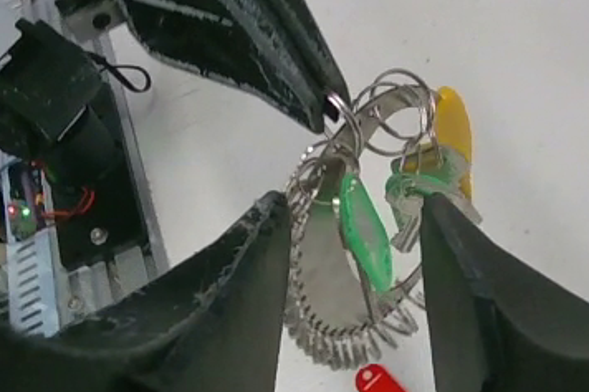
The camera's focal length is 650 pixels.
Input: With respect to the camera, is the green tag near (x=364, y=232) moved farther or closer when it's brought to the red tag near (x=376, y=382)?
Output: farther
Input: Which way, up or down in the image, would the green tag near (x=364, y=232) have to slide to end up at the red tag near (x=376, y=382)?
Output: down
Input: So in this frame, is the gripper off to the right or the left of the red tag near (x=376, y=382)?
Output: left
